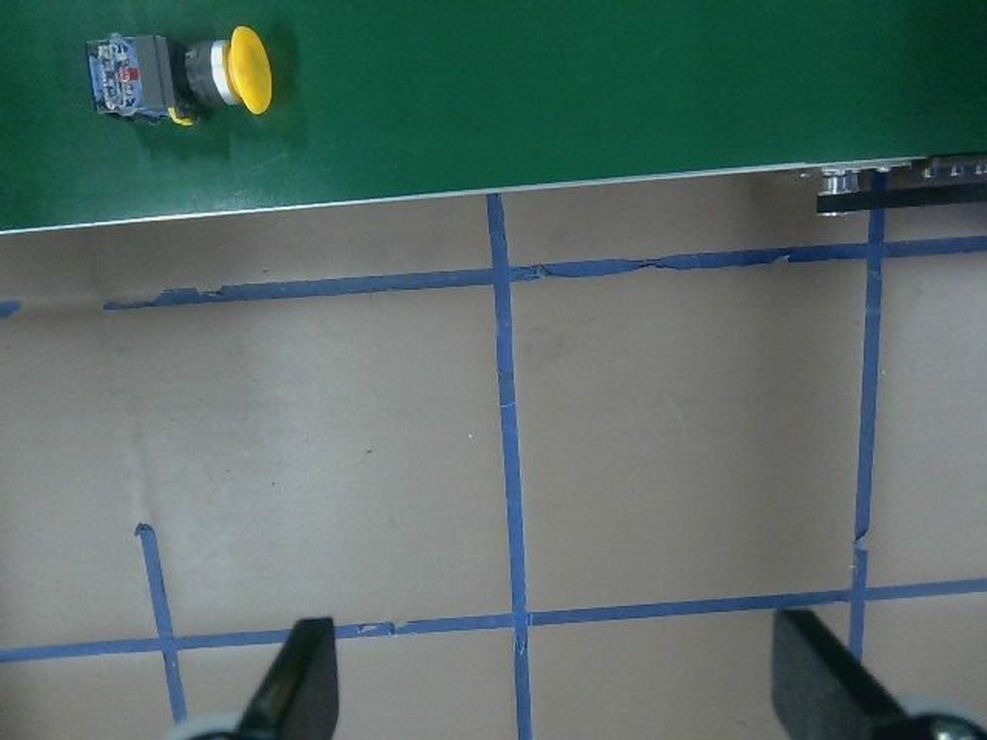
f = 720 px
### Alignment to the yellow cap located at 249,68, two components please: lateral and vertical. Measure in millimeters.
left by 131 and up by 181

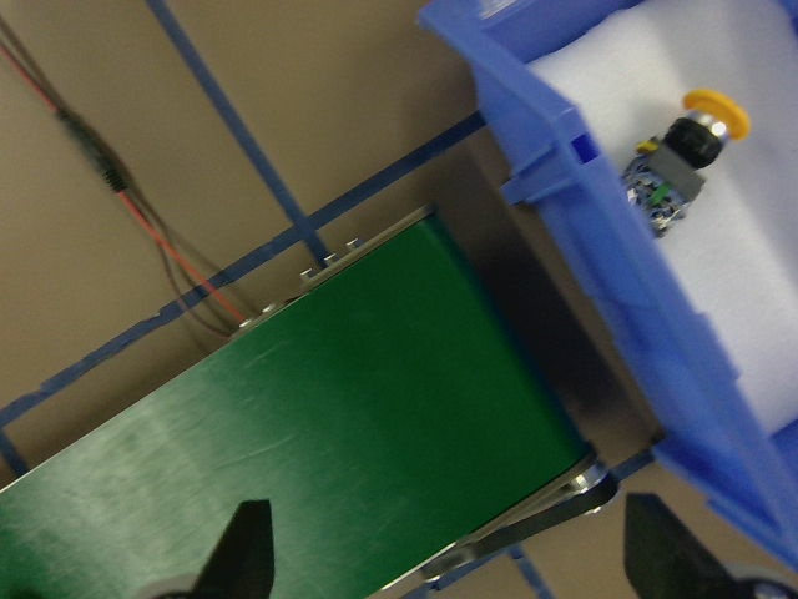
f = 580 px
### Alignment to the yellow cap located at 713,102, two components please: lateral and vertical. Measure in millimeters.
right by 149 and up by 143

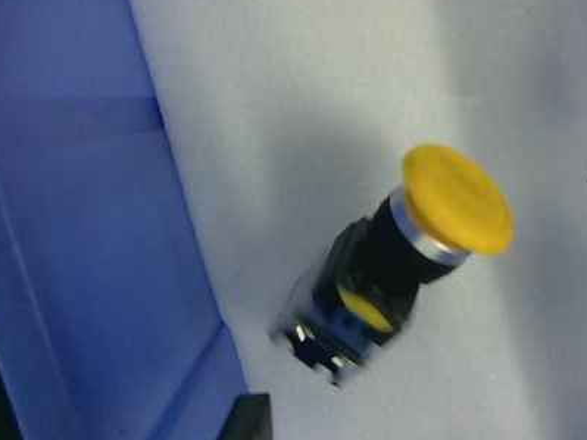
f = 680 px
### Alignment to the yellow cap located at 455,199, two components please: lateral and vertical. Measure in millimeters.
right by 8 and up by 46

